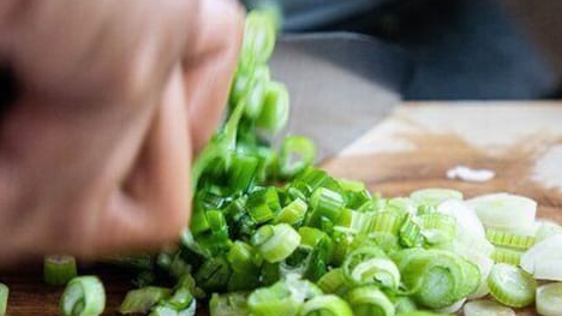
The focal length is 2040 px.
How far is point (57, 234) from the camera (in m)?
0.408
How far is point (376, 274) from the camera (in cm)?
47.7
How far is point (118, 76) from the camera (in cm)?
38.7
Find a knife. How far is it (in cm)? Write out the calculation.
Pixel: (339, 84)
Endpoints: (273, 77), (408, 81)
Size in pixels = √((408 - 273)² + (81 - 77)²) = 135 px
Real size ≈ 3.8 cm
Distance from the camera = focal length · real size / size in pixels = 2040 · 3.8 / 135 = 57.4 cm
